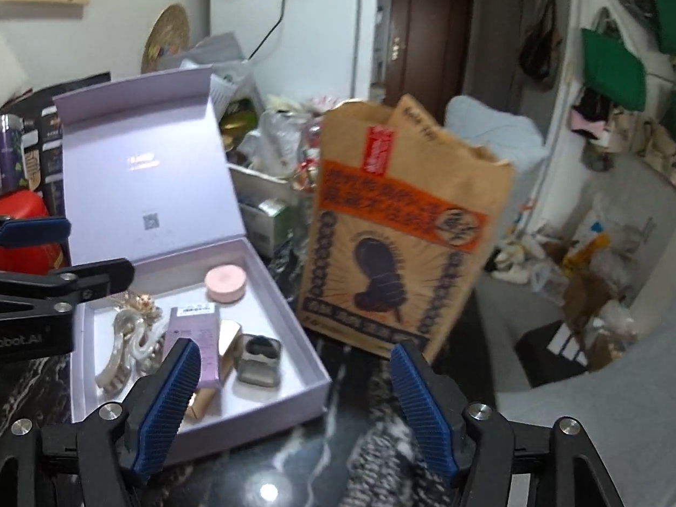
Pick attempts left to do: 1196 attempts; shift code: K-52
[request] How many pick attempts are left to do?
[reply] There are 1196 attempts left to do.
[request] Estimate the distance between the camera and the brown paper bag at [403, 230]. [millimeters] Answer in JSON.
[reply] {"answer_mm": 260}
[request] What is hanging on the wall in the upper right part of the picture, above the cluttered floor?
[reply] It is a green bag with handles, hanging among other bags.
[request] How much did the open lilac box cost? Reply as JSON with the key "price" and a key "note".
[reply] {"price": null, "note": "The photo can't tell us what the box cost."}
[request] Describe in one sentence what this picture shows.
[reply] Robot gripper fingers reach toward a dark, shiny tabletop holding an open lilac box of small items and a printed brown paper bag, with a cluttered room behind.
[request] Grasp planning: width of the pink round jar at [224, 283] in millimeters? Answer in JSON.
[reply] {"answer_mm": 51}
